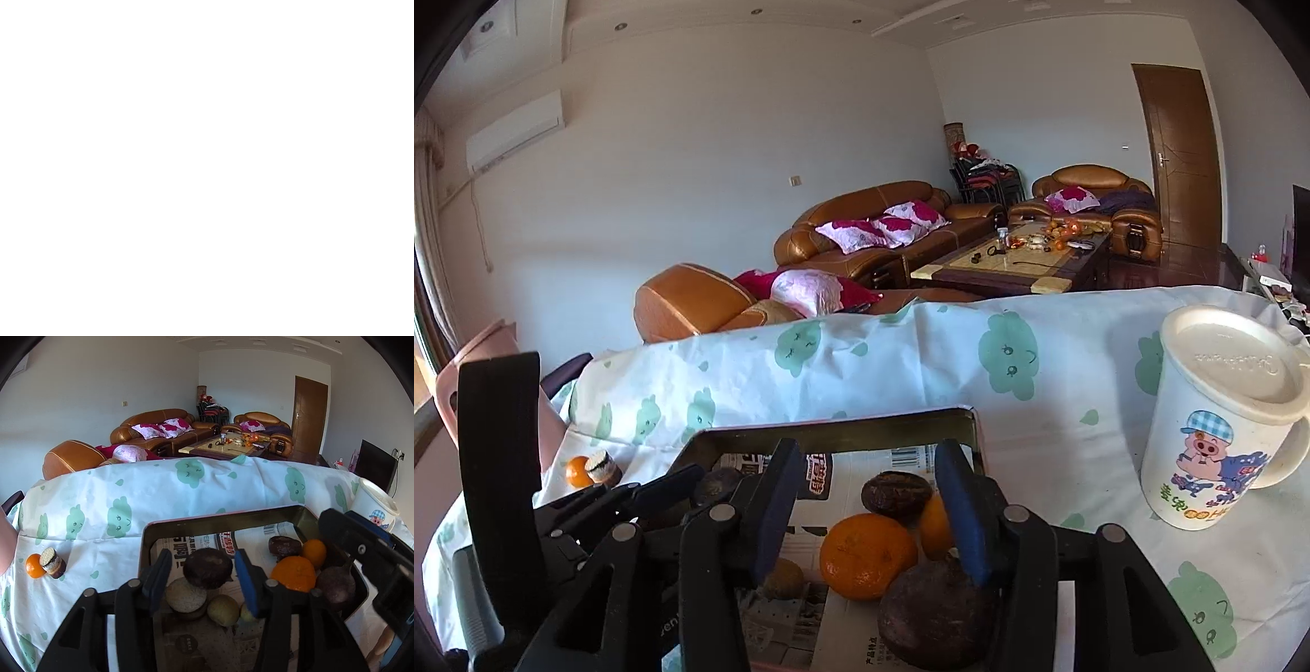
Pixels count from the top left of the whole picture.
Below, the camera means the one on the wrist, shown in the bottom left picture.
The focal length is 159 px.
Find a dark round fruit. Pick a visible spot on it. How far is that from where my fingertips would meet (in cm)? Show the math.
Where the fingertips would meet: pixel (202, 554), depth ≈ 13.1 cm
Dark round fruit: pixel (207, 567), depth ≈ 10.6 cm
Ahead = object depth − fingertip depth = 10.6 − 13.1 = -2.5 cm
Right of the fingertips ≈ 0.4 cm
Down from the fingertips ≈ 0.4 cm
Straight-line distance = √(ahead² + right² + down²) = √((-2.5)² + 0.4² + 0.4²) = 2.6 cm
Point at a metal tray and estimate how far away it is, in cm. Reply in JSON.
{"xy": [222, 518], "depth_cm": 17.0}
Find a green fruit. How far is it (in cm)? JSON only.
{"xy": [222, 609], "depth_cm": 10.6}
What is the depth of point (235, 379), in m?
2.963
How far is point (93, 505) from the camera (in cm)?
21.2
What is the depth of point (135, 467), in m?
0.229
